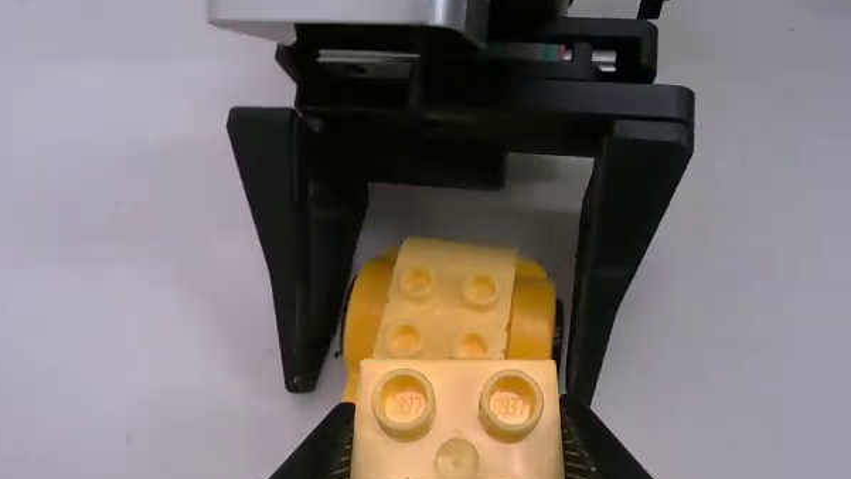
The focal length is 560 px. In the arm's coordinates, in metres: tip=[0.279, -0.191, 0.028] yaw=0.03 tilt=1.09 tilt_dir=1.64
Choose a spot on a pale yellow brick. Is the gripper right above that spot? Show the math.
Pale yellow brick: pixel (456, 459)
Spot straight below the gripper: (458, 430)
Error right in the picture ≈ 0.000 m
Error up in the picture ≈ -0.006 m
Picture right, in the arm's axes = (cos(yaw), sin(yaw)) = (cos(0.03), sin(0.03)) = (1.000, 0.030)
Picture up, in the arm's axes = (-sin(yaw), cos(yaw)) = (-0.030, 1.000)
Move = error right · picture right + error up · picture up = 0.000 · (1.000, 0.030) + (-0.006) · (-0.030, 1.000) = (0.000, -0.006) m
New position = tip + move = (0.279, -0.191) + (0.000, -0.006) = (0.279, -0.197) m
Length of the move = √(0.000² + (-0.006)²) = 0.006 m
Lined up (within 0.02 m)? 0.006 < 0.02, so yes
